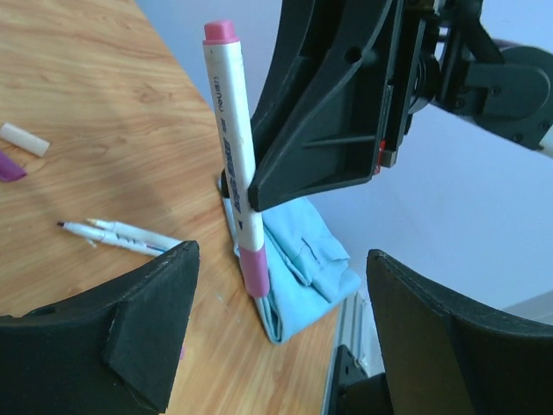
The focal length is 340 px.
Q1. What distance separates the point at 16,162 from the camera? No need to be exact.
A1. 25 centimeters

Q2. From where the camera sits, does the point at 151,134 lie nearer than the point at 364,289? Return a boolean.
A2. true

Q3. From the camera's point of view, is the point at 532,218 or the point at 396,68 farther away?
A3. the point at 532,218

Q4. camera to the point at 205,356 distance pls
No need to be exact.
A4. 29 centimeters

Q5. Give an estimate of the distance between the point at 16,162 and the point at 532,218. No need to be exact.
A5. 71 centimeters

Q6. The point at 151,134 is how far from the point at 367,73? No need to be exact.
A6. 31 centimeters

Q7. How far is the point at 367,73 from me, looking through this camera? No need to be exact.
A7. 17 centimeters

